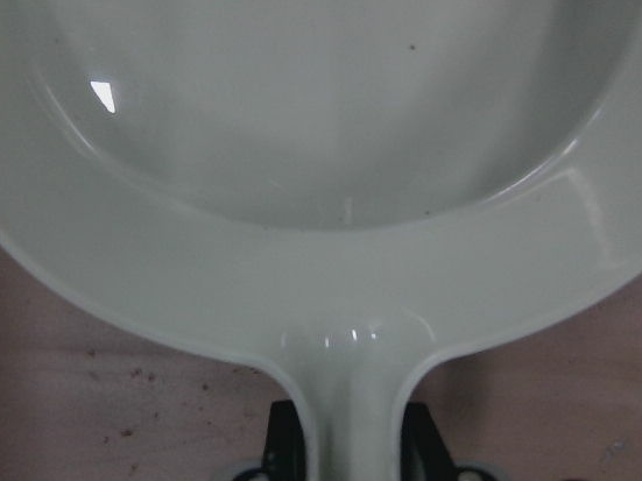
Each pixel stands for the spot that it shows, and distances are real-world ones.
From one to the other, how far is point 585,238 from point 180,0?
0.139m

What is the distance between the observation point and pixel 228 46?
17.2 cm

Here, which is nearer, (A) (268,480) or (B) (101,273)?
(A) (268,480)

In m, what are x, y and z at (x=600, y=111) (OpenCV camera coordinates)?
(0.085, -0.039, 0.167)

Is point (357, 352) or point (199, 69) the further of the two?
point (199, 69)

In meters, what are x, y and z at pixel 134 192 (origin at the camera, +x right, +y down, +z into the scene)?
(-0.061, -0.016, 0.176)

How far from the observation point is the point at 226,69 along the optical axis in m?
0.175

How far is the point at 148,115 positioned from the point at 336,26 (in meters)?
0.067

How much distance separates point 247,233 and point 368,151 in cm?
5.0

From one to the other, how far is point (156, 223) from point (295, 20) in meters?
0.078

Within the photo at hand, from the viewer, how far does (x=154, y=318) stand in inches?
5.58

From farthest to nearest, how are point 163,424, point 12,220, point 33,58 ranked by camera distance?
point 163,424, point 33,58, point 12,220

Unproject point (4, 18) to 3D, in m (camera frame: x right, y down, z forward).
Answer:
(-0.093, -0.065, 0.156)

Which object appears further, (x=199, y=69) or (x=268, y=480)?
(x=199, y=69)

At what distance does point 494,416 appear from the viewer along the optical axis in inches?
9.19

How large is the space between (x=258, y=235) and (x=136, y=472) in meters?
0.137

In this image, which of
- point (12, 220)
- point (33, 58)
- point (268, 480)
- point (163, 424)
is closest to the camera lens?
point (268, 480)

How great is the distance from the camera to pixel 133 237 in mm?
162

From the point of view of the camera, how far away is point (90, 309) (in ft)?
0.448

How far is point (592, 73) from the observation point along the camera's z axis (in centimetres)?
16.7

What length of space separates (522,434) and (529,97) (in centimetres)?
14.6

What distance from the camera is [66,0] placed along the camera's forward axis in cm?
16.5

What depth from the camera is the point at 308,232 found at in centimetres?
18.5
